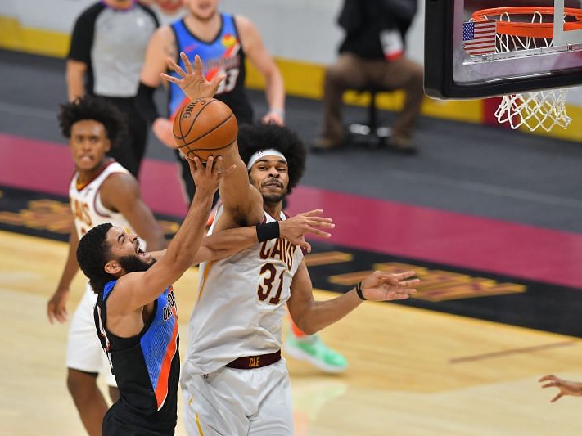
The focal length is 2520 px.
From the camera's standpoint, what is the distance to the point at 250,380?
975 cm

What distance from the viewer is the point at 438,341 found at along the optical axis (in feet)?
53.3

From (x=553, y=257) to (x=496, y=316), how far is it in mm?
2809

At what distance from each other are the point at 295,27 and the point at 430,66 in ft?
71.8

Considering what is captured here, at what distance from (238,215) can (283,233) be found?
0.64 feet

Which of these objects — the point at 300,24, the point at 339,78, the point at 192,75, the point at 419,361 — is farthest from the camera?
the point at 300,24

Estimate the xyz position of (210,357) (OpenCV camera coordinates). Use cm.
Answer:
(-31, 54, 976)

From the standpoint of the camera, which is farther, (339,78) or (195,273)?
(339,78)

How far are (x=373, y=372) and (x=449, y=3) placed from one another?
6483 millimetres

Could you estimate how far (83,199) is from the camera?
12375 millimetres

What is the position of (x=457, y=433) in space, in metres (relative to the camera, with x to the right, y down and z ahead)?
(0.89, 1.15, 13.46)

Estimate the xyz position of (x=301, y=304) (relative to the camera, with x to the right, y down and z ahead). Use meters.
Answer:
(0.04, 0.35, 10.30)

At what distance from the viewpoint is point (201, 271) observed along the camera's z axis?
9.95m

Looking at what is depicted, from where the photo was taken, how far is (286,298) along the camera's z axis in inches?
394

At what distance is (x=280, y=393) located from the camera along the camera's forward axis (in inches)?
391

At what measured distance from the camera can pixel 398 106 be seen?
30.1 metres

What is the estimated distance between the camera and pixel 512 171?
82.9 feet

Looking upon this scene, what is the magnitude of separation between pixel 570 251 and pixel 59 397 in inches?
282

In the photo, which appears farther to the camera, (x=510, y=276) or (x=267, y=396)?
(x=510, y=276)

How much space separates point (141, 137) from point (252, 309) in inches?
328

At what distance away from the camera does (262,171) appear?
10.0 m

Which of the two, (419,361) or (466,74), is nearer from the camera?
(466,74)

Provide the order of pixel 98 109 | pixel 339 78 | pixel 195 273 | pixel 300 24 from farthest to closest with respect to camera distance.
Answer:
pixel 300 24, pixel 339 78, pixel 195 273, pixel 98 109
